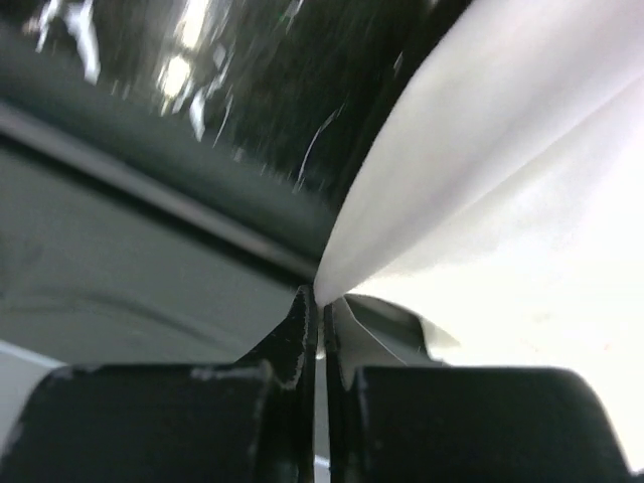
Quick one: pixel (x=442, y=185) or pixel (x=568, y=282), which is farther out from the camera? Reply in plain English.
Pixel (x=568, y=282) is the more distant one.
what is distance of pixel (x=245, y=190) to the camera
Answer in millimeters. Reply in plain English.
The depth is 140 millimetres.
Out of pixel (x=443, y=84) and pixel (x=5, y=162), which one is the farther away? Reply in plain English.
That would be pixel (x=5, y=162).
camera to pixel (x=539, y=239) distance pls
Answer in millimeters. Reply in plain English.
Estimated at 141 millimetres.
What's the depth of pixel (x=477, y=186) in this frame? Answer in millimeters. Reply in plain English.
Maybe 122 millimetres.
